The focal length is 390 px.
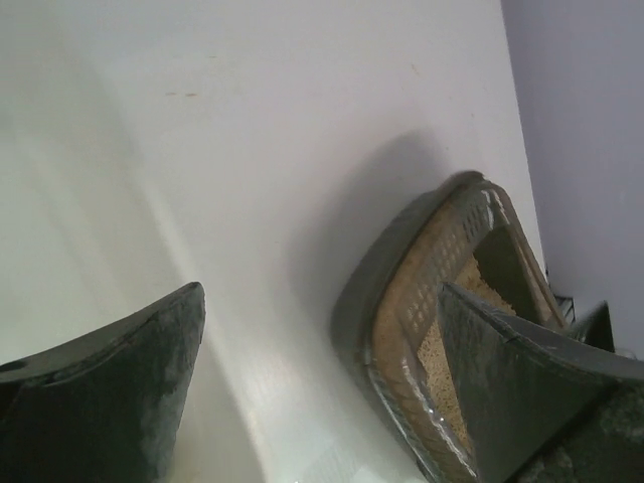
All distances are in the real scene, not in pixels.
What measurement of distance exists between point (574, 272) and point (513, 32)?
44.5cm

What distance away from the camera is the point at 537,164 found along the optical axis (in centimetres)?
70.2

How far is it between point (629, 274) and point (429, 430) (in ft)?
1.914

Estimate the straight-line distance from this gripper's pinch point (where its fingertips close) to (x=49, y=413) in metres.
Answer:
0.095

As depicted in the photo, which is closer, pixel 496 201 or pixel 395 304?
pixel 395 304

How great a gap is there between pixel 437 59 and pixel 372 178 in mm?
191

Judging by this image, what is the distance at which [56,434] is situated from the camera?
68 millimetres

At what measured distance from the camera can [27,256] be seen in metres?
0.207

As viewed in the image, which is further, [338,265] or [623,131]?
[623,131]

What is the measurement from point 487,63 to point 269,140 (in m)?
0.393

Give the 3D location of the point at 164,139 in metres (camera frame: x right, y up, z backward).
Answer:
(-0.105, 0.068, -0.256)

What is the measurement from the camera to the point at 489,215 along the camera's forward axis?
1.269 feet

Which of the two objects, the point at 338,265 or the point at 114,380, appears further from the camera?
the point at 338,265

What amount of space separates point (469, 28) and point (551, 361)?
1.807ft

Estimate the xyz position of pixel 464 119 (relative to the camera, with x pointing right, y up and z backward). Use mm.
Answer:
(179, 158, -501)

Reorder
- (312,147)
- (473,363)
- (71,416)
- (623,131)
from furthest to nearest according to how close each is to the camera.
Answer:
(623,131) > (312,147) > (473,363) > (71,416)

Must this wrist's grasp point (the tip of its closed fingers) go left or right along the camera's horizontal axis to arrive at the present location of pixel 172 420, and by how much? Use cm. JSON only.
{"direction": "left", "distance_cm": 4.4}

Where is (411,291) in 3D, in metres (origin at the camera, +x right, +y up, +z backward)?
(0.068, -0.039, -0.311)

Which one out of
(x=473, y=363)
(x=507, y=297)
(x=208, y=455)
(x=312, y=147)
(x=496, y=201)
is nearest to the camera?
(x=473, y=363)

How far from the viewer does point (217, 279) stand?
0.921 ft

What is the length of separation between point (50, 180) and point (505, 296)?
0.482m

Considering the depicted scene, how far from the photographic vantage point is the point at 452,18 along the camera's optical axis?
1.583 feet

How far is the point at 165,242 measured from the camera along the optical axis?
256 mm

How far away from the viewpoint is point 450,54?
1.573ft

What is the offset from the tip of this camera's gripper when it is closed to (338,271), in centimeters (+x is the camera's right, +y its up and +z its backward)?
(1.5, -0.8, -20.8)

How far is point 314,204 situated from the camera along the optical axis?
1.114ft

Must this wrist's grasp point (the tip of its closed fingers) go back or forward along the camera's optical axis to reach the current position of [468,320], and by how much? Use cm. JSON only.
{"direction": "back", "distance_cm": 3.3}
